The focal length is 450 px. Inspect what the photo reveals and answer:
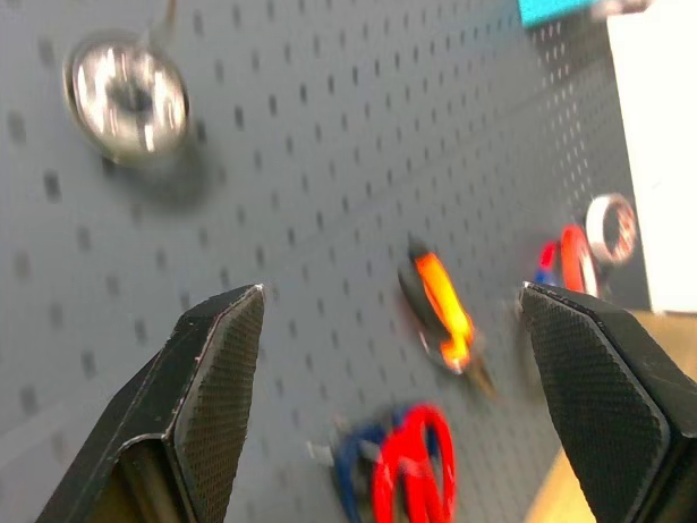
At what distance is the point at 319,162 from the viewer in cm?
27.3

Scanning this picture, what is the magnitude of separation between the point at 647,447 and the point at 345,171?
244 millimetres

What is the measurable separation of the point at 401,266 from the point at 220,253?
5.25 inches

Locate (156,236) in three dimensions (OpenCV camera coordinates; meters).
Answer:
(-0.092, -0.012, 0.215)

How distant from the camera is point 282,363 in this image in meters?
0.261

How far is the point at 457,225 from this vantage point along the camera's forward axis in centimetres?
35.8

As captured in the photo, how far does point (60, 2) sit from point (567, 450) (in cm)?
23.2

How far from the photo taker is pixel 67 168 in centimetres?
18.7

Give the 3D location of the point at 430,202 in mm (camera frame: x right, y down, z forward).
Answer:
(61, -44, 337)

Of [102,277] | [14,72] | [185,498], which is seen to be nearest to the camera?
[185,498]

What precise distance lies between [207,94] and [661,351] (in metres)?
0.223

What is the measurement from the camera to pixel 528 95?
0.432 m

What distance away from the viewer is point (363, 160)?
0.968ft

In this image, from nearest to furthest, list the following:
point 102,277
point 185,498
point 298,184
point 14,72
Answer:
point 185,498 < point 14,72 < point 102,277 < point 298,184

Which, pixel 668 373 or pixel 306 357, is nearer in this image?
pixel 668 373

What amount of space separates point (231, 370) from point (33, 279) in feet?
0.496

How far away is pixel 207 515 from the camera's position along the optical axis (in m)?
0.070

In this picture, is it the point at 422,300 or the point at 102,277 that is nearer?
the point at 102,277

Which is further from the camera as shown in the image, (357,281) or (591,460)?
(357,281)

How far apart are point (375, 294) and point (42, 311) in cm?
18.8

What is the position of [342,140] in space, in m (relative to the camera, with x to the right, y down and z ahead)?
(-0.004, -0.077, 0.284)

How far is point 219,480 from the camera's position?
2.93 inches

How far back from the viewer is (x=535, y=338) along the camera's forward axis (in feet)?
0.346
